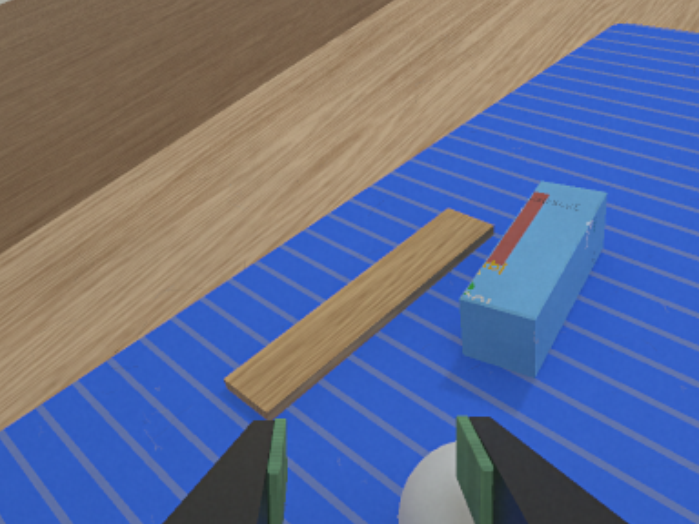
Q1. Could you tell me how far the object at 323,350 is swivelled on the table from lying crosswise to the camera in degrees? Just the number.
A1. 46

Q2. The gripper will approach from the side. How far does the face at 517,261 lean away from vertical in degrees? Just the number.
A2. 90

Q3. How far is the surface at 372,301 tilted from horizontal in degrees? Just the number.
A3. 0

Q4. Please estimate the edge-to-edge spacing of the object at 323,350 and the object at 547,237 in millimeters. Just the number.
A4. 18

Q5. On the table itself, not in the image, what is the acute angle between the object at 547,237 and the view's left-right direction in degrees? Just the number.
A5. 58

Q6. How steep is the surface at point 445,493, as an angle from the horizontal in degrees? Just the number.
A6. 25

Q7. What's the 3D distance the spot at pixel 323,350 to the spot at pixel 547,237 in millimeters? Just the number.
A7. 91

